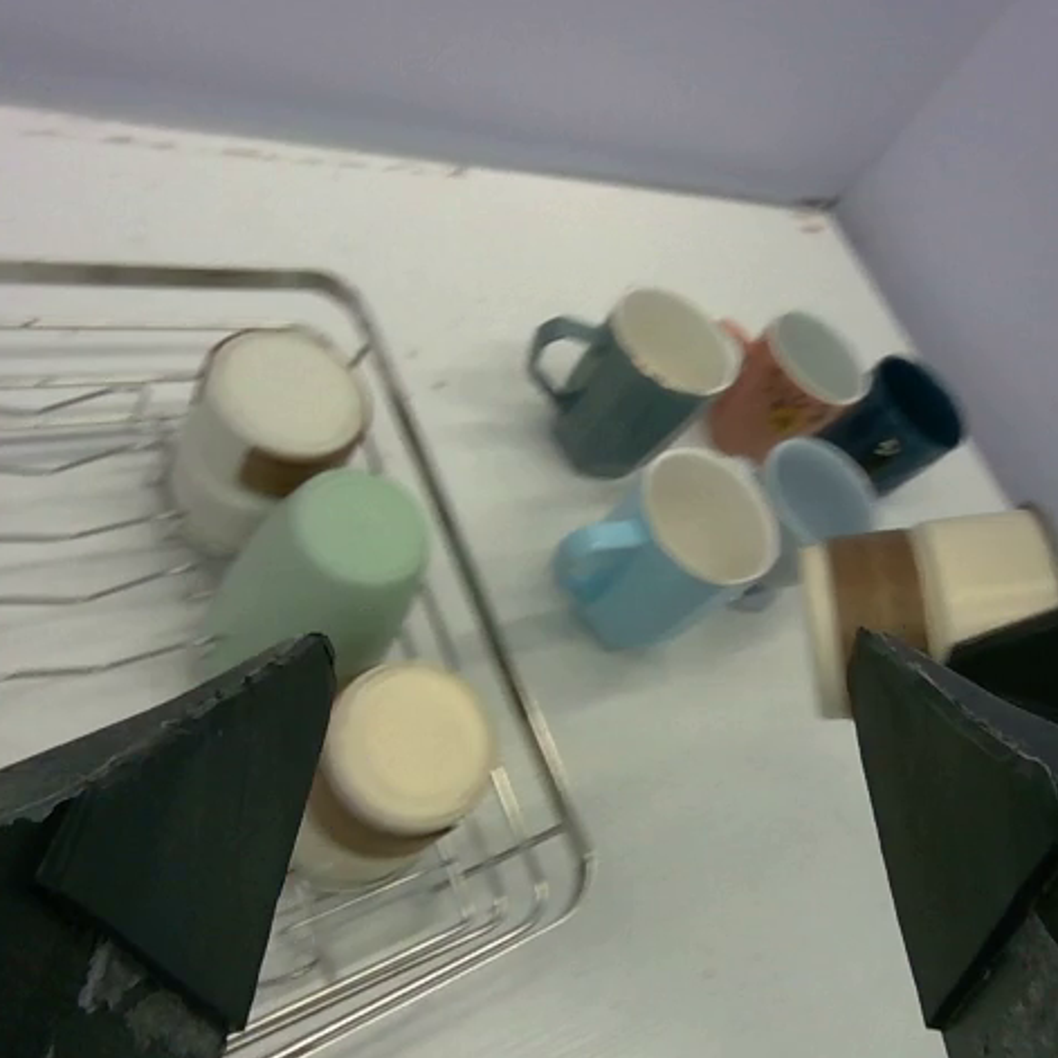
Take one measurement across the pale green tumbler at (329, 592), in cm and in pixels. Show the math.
Actual size ≈ 6.7 cm
Edge pixels: (243, 549), (400, 628)
Size in the image = √((400 − 243)² + (628 − 549)²) = 176 px
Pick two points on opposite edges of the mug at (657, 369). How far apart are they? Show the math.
Actual size ≈ 11.3 cm
Edge pixels: (558, 409), (729, 341)
Size in the image = √((729 − 558)² + (409 − 341)²) = 184 px
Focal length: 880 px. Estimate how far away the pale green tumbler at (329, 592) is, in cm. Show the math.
Depth = focal length × actual size / size in the image = 880 × 6.7 / 176 = 33.5 cm
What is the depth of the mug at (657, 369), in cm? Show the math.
Depth = focal length × actual size / size in the image = 880 × 11.3 / 184 = 54.0 cm
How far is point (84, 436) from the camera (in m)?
0.43
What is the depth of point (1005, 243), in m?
0.85
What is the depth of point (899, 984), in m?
0.50
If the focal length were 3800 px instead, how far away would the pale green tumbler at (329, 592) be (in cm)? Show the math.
Depth = focal length × actual size / size in the image = 3800 × 6.7 / 176 = 144.7 cm
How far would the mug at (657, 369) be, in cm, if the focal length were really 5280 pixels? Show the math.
Depth = focal length × actual size / size in the image = 5280 × 11.3 / 184 = 324.3 cm
